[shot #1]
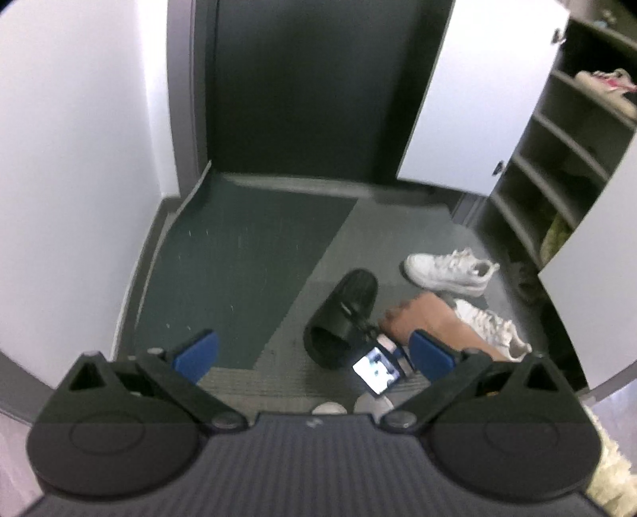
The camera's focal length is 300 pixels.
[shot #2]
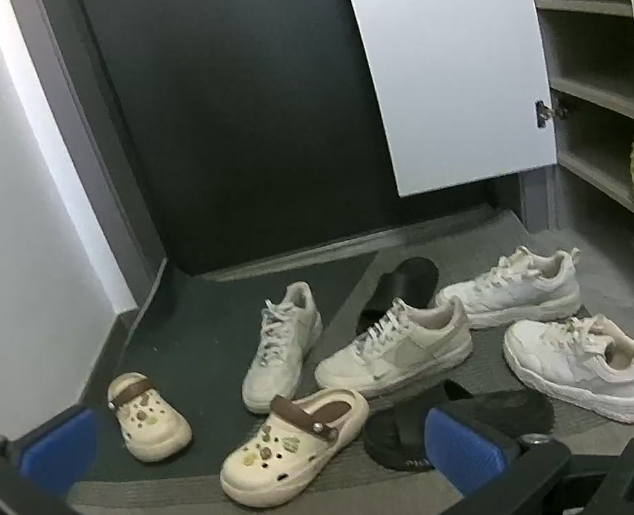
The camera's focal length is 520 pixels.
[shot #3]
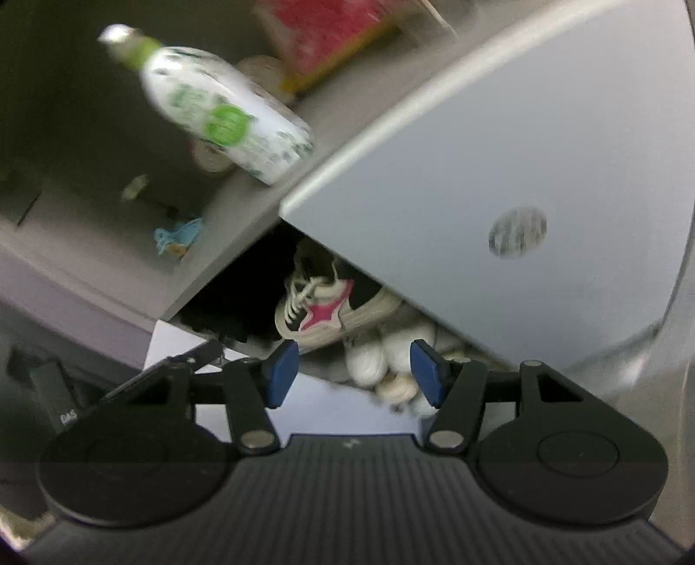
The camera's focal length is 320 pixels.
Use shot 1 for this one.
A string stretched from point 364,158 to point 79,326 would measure 97.6 centimetres.
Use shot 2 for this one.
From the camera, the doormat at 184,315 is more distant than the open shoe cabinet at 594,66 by 25.3 centimetres.
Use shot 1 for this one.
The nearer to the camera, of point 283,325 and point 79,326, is point 79,326.
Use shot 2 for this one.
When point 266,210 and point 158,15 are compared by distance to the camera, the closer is point 158,15.
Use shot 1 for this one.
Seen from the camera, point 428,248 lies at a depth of 91.6 centimetres.
